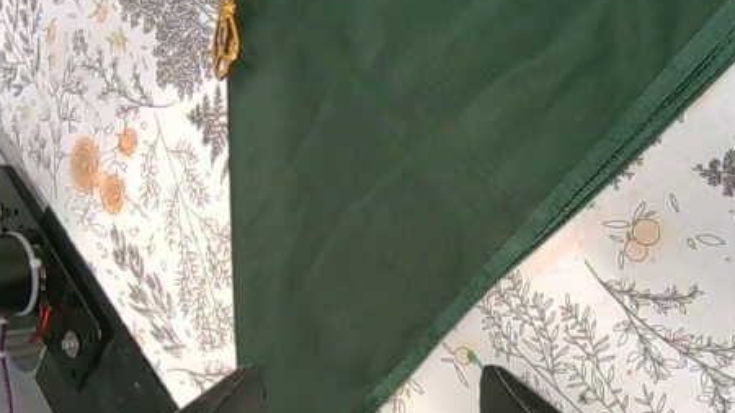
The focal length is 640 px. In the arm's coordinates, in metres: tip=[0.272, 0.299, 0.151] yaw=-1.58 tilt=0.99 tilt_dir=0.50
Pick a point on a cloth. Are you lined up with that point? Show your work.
Cloth: pixel (696, 332)
Spot straight below the gripper: (572, 332)
Error right in the image: about 0.046 m
Error up in the image: about 0.003 m
Image right, in the arm's axes = (cos(yaw), sin(yaw)) = (cos(-1.58), sin(-1.58)) = (-0.009, -1.000)
Image up, in the arm's axes = (-sin(yaw), cos(yaw)) = (1.000, -0.009)
Move = error right * image right + error up * image up = 0.046 * (-0.009, -1.000) + 0.003 * (1.000, -0.009) = (0.003, -0.046) m
Target = tip + move = (0.272, 0.299) + (0.003, -0.046) = (0.275, 0.253) m
Length of the move = sqrt(0.003^2 + (-0.046)^2) = 0.046 m
Lined up (within 0.02 m)? 0.046 >= 0.02, so no
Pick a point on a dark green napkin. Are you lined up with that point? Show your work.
Dark green napkin: pixel (458, 62)
Spot straight below the gripper: (572, 332)
Error right in the image: about -0.051 m
Error up in the image: about 0.115 m
Image right, in the arm's axes = (cos(yaw), sin(yaw)) = (cos(-1.58), sin(-1.58)) = (-0.009, -1.000)
Image up, in the arm's axes = (-sin(yaw), cos(yaw)) = (1.000, -0.009)
Move = error right * image right + error up * image up = -0.051 * (-0.009, -1.000) + 0.115 * (1.000, -0.009) = (0.115, 0.050) m
Target = tip + move = (0.272, 0.299) + (0.115, 0.050) = (0.387, 0.349) m
Length of the move = sqrt(0.115^2 + 0.050^2) = 0.125 m
Lined up (within 0.02 m)? 0.125 >= 0.02, so no
